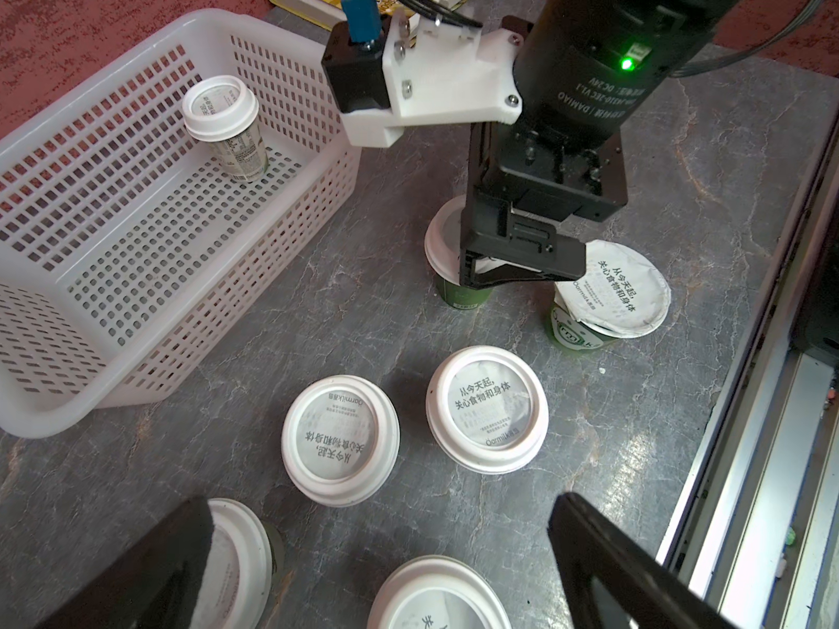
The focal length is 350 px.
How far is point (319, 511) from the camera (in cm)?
26.3
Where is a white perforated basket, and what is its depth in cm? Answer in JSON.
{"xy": [89, 254], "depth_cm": 37.4}
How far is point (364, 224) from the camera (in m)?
0.370
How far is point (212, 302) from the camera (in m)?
0.264
